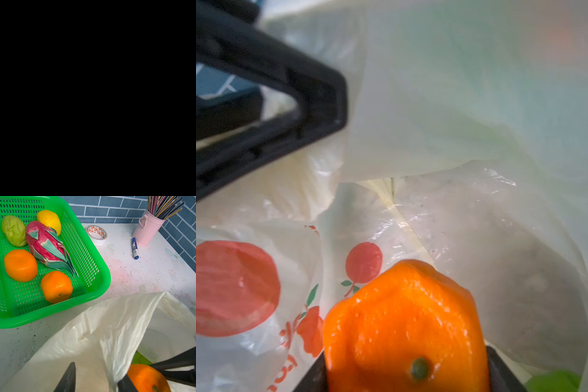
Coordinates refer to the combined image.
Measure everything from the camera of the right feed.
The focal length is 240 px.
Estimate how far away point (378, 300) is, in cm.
7.9
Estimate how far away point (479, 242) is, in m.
0.220
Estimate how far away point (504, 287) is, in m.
0.203
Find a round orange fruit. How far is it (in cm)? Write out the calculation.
Position in the image: (404, 313)
Endpoints: (323, 342), (484, 342)
Size in pixels = 484 - 323 = 161 px
True size ≈ 5.1 cm
Distance from the camera = focal length × true size / size in pixels = 240 × 5.1 / 161 = 7.6 cm
